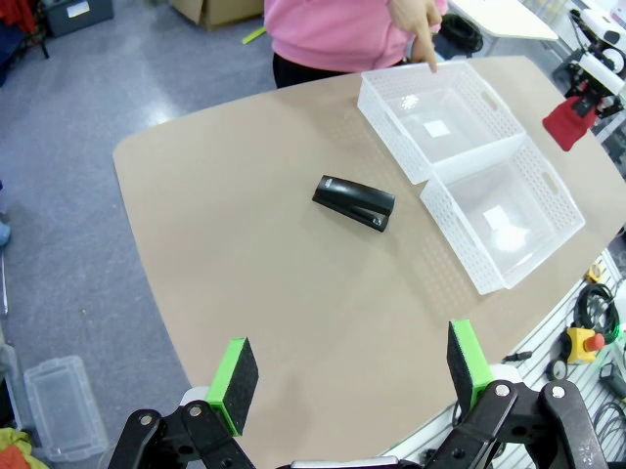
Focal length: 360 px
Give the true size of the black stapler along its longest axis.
10.9 cm

